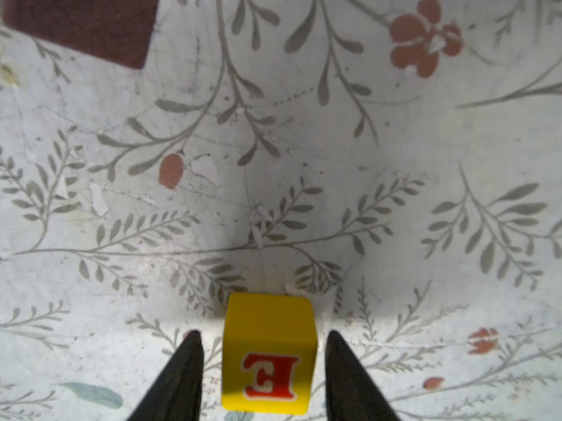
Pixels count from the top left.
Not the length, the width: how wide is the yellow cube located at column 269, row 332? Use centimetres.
2.8 cm
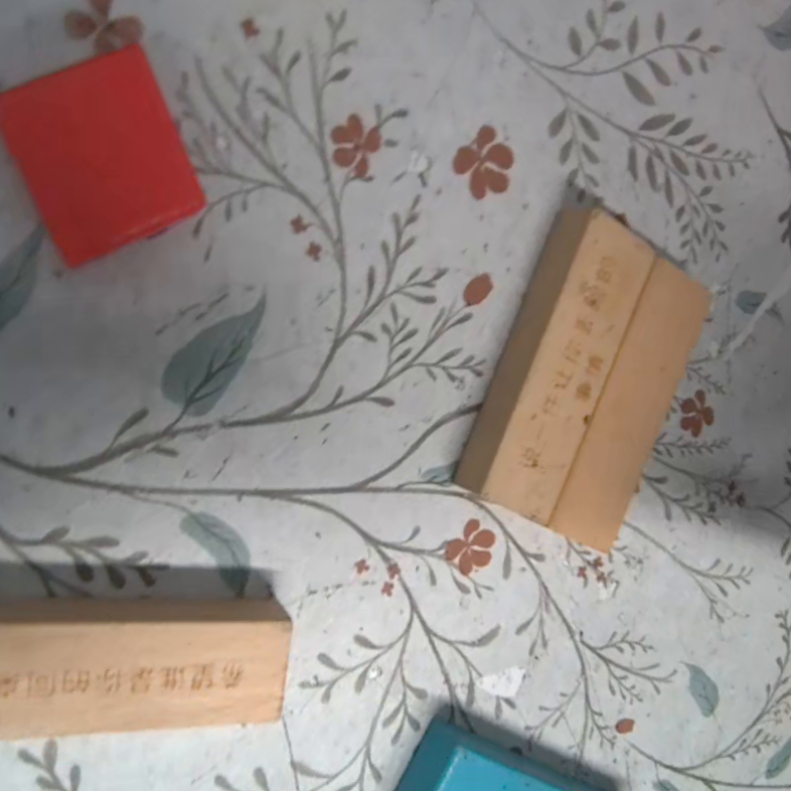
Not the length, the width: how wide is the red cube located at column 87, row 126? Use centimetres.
3.0 cm
